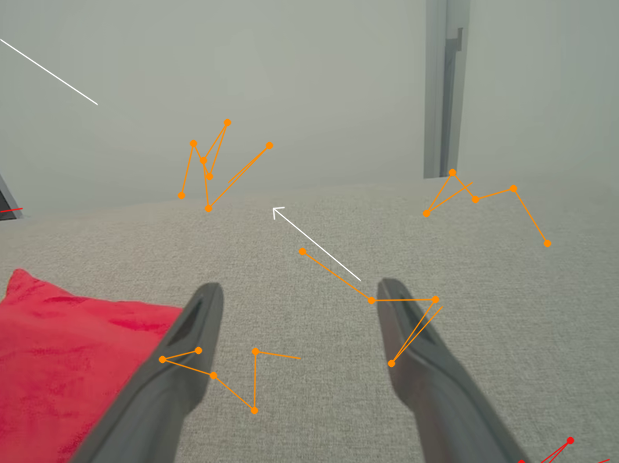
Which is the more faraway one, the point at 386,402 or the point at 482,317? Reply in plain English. In this photo, of the point at 386,402 and the point at 482,317, the more distant one is the point at 482,317.
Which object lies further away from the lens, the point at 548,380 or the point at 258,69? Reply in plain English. Between the point at 548,380 and the point at 258,69, the greater distance from the camera belongs to the point at 258,69.
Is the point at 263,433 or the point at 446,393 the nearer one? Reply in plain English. Of the point at 263,433 and the point at 446,393, the one in front from the camera's view is the point at 446,393.
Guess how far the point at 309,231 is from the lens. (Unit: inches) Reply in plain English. In camera coordinates, the point at 309,231 has a depth of 15.1 inches.
